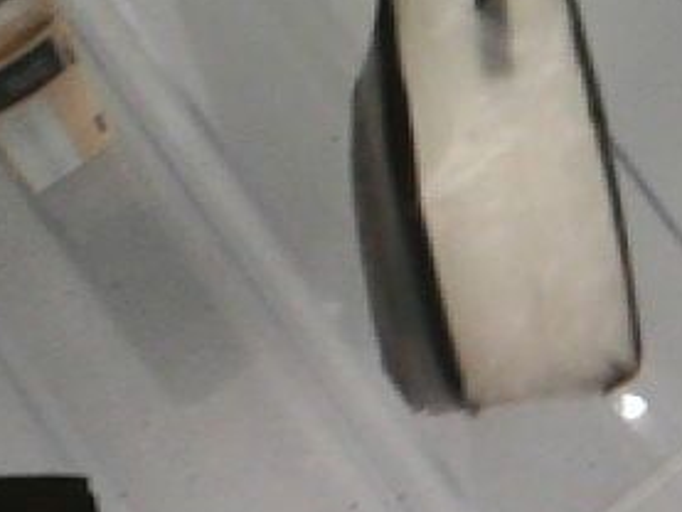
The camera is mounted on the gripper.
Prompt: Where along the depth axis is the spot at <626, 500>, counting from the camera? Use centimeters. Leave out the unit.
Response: 28.9

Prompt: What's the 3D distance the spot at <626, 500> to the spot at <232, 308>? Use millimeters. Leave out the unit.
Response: 104

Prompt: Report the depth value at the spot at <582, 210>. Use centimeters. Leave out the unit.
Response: 14.3

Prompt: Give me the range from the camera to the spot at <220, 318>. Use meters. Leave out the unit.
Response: 0.288

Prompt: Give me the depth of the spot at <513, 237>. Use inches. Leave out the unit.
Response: 5.6

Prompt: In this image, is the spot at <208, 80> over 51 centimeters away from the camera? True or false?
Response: False

